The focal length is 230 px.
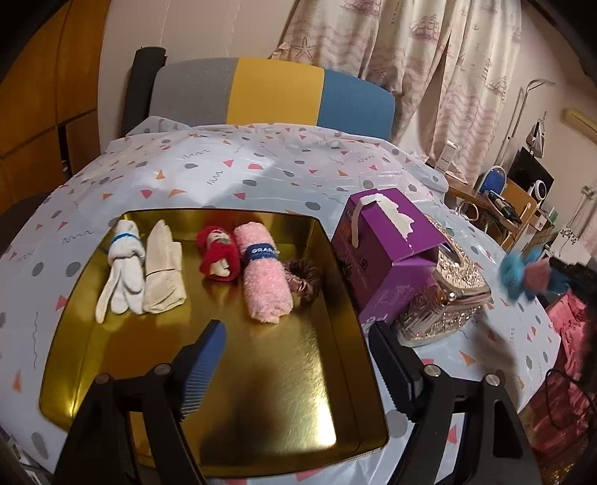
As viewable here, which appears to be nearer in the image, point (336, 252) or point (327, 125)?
point (336, 252)

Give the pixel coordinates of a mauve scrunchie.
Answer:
[304,278]

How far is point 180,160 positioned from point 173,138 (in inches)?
9.97

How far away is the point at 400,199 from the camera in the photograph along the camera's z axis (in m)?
0.214

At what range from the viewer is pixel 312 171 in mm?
618

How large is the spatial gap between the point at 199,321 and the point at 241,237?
108mm

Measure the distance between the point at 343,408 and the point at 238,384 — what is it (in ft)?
0.330

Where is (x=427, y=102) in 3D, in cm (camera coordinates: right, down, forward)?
(75.2, -91.6, 92.7)

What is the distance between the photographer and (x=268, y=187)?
1.561ft

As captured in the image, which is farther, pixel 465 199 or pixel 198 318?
pixel 465 199

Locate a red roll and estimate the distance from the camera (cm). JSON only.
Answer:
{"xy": [218, 256], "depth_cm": 22.9}

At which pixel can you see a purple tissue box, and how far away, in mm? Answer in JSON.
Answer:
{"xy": [384, 254], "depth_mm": 174}

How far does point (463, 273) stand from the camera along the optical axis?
208 mm

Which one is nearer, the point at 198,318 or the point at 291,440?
the point at 291,440

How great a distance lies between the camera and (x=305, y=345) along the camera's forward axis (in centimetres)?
22.7

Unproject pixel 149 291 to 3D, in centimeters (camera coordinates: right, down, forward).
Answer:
(-15.1, 3.2, 20.0)

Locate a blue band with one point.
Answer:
(260, 252)

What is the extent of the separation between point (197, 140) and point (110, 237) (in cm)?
41.9

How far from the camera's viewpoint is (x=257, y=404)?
0.172m

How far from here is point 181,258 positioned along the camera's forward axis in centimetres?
27.7

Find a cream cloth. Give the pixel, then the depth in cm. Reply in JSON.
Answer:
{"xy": [162, 278], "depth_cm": 21.4}

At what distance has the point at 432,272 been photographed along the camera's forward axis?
204 millimetres

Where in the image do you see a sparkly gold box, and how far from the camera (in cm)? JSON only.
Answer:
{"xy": [447, 299], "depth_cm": 18.5}
